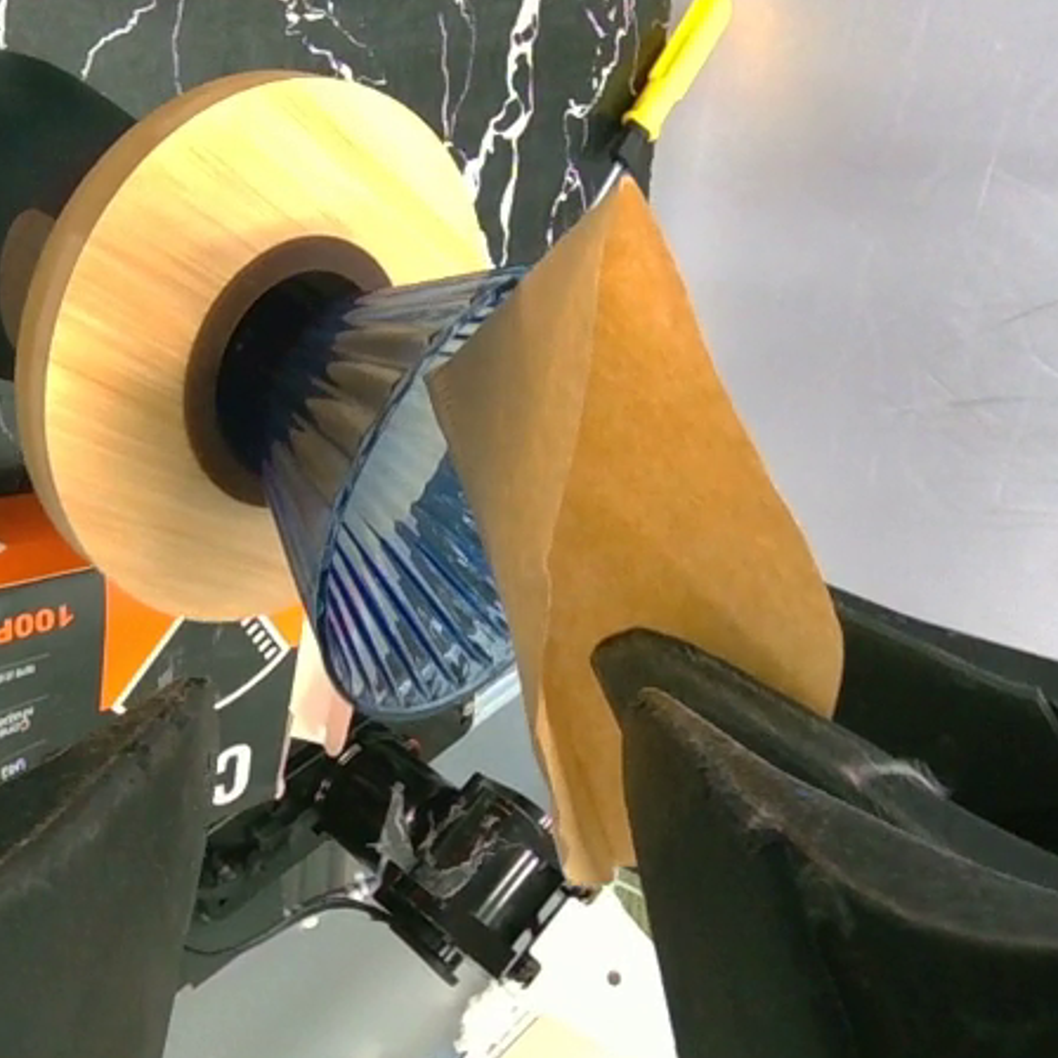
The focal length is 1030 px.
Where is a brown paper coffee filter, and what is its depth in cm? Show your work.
Position in the image: (634, 516)
Endpoints: (495, 565), (772, 487)
Size in pixels = sqrt((772 - 495)^2 + (565 - 487)^2) = 288 px
Actual size ≈ 4.1 cm
Distance = focal length * actual size / size in pixels = 1030 * 4.1 / 288 = 14.7 cm
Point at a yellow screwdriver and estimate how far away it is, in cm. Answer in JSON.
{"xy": [681, 74], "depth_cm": 49.5}
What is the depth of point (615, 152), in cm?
49.6
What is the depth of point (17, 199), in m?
0.240
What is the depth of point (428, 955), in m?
0.473
